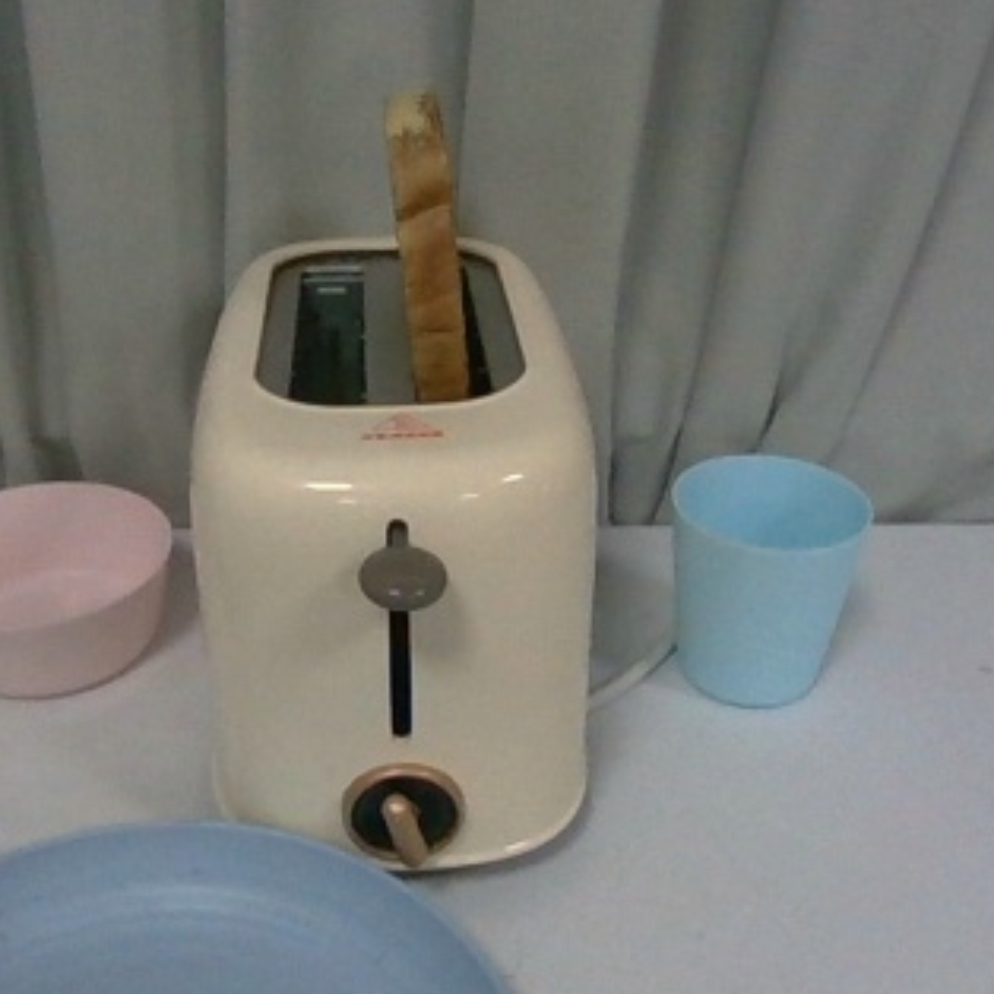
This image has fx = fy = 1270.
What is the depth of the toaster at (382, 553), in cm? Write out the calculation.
Physical span ~ 12.2 cm
Opposite edges: (197, 553), (593, 553)
Apparent span = 593 - 197 = 396 px
Depth = focal length * physical span / apparent span = 1270 * 12.2 / 396 = 39.1 cm
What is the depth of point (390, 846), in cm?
41.8
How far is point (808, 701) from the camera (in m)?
0.52
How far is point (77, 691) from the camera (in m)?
0.53
